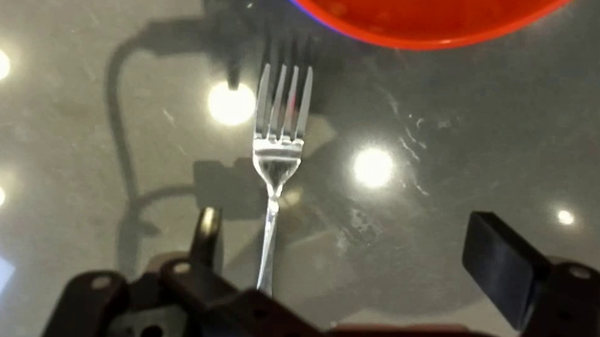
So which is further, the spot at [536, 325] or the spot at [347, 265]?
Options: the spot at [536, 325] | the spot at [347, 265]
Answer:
the spot at [347, 265]
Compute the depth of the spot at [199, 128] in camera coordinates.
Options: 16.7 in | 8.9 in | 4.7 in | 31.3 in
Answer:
8.9 in
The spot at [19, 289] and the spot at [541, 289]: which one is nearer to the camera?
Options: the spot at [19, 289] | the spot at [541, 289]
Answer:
the spot at [541, 289]
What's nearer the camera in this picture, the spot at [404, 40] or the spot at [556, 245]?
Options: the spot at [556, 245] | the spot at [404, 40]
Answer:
the spot at [404, 40]
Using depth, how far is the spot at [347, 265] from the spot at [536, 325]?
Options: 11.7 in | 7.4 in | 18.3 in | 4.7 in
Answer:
7.4 in
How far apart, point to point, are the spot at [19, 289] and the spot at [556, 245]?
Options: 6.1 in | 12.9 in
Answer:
12.9 in
